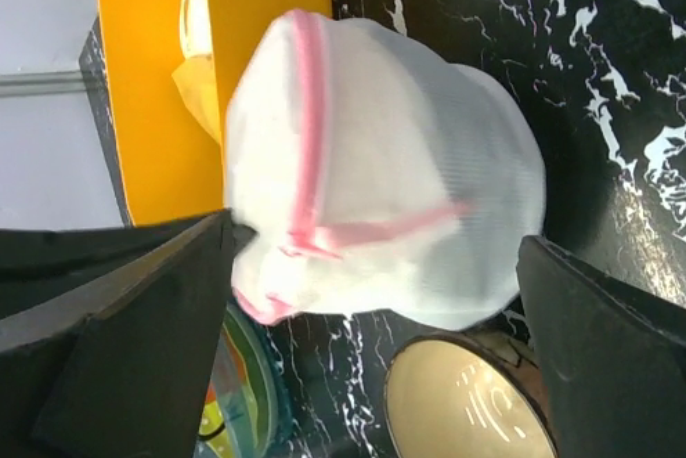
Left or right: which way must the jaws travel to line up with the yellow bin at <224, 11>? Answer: left
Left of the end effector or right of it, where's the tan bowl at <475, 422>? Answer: right
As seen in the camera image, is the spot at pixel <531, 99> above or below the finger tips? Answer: above
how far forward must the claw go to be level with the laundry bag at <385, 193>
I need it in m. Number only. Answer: 0.060
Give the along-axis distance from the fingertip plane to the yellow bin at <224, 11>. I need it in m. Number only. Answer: 0.222
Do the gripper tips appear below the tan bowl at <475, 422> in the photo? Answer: no
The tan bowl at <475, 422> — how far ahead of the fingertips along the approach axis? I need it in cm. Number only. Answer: 2.3
